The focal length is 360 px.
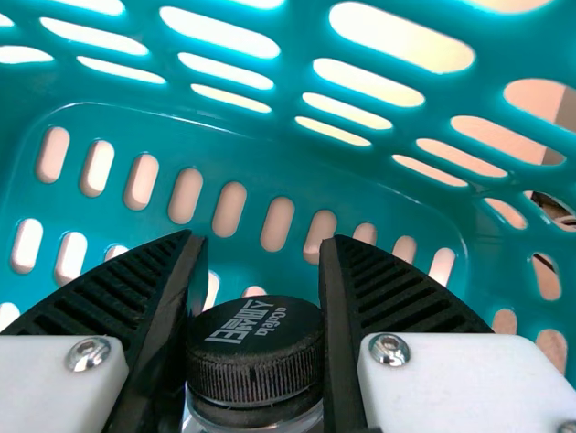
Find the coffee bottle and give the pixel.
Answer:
[256, 350]

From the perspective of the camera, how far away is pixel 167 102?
5.09 inches

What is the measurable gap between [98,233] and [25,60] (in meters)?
0.064

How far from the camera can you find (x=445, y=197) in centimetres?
13.1

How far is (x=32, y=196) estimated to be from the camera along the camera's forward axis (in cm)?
13.9

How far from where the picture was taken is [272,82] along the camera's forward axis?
9.3 cm

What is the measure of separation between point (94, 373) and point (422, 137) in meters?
0.091

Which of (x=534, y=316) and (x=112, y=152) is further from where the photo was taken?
(x=112, y=152)

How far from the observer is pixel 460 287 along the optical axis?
0.493 ft

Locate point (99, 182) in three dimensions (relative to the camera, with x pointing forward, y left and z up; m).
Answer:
(0.140, 0.075, 0.013)

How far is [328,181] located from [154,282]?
0.079 m

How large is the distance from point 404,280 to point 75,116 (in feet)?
0.438

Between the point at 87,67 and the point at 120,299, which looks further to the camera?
the point at 87,67

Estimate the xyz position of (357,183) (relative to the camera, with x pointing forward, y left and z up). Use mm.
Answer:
(146, -29, 13)

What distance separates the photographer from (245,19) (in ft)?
0.224

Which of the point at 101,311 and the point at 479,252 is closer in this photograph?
the point at 101,311

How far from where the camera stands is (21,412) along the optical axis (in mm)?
56

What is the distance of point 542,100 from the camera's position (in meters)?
0.151
